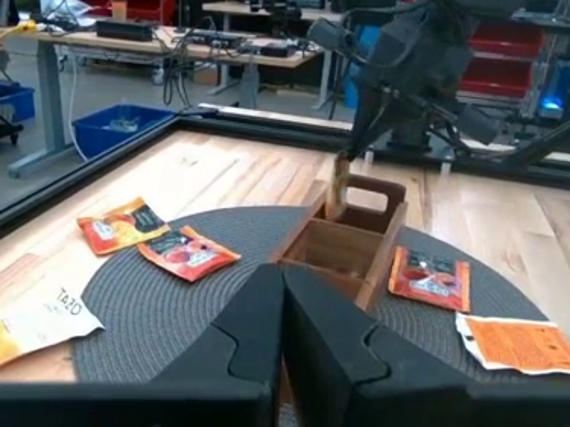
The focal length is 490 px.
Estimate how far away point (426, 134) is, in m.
0.712
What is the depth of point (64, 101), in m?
3.141
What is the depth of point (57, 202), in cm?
53.6
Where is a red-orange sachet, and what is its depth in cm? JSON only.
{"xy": [131, 224], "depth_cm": 49.1}
